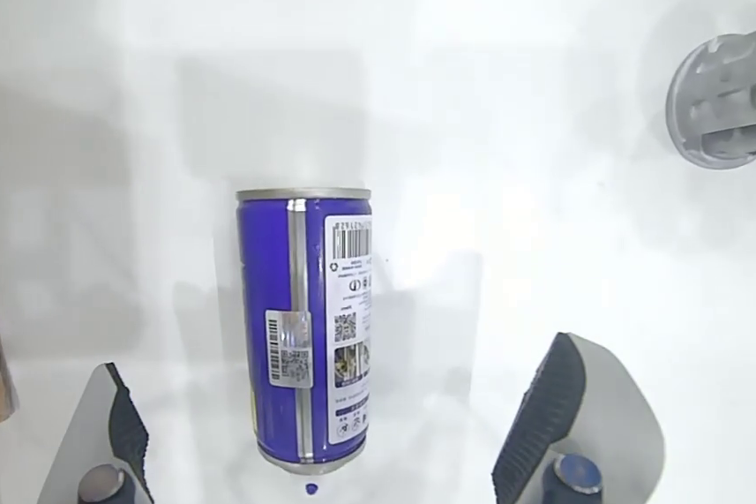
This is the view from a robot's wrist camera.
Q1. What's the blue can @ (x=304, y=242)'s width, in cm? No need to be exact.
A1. Maybe 4 centimetres.

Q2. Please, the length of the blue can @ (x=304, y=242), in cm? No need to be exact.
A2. My estimate is 10 centimetres.

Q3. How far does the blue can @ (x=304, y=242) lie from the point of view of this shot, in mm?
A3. I'd say 126 millimetres.

